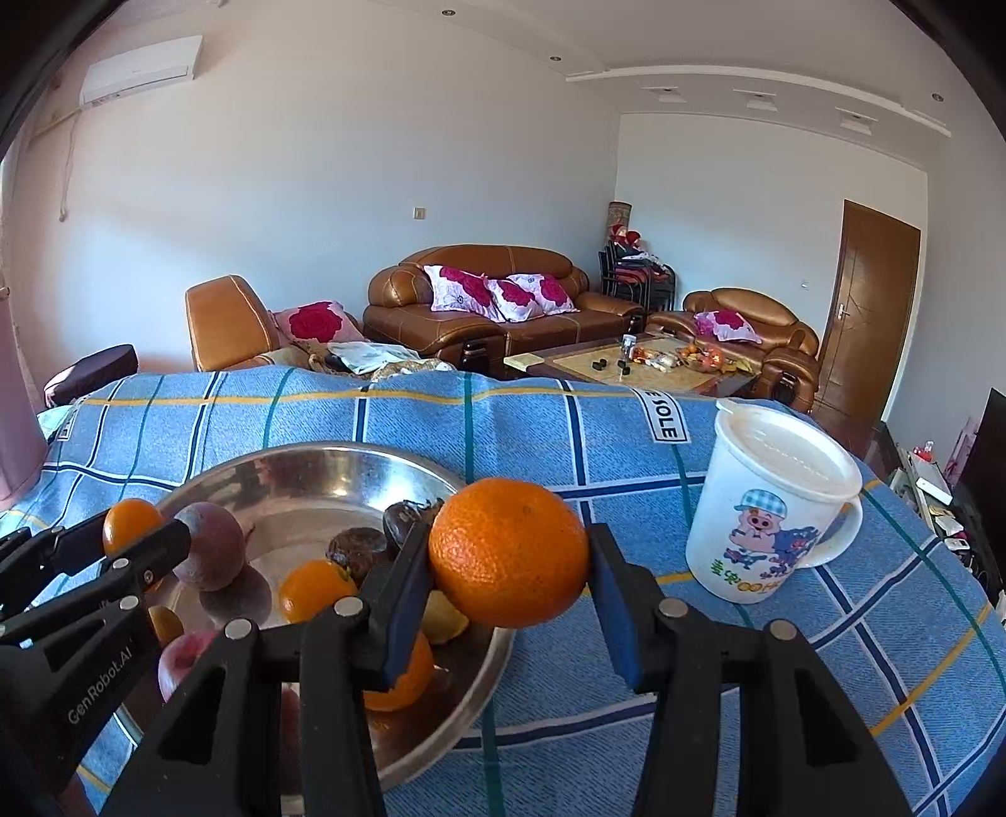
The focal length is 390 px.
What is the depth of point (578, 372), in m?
1.482
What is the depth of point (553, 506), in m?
0.110
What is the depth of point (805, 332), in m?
2.592
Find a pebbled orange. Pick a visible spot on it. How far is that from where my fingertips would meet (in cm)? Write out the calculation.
Where the fingertips would meet: pixel (510, 539), depth ≈ 12.9 cm
Pebbled orange: pixel (510, 553), depth ≈ 9.6 cm
Ahead = object depth − fingertip depth = 9.6 − 12.9 = -3.3 cm
Right of the fingertips ≈ 0.0 cm
Down from the fingertips ≈ -0.6 cm
Total distance = √(ahead² + right² + down²) = √((-3.3)² + 0.0² + (-0.6)²) = 3.4 cm
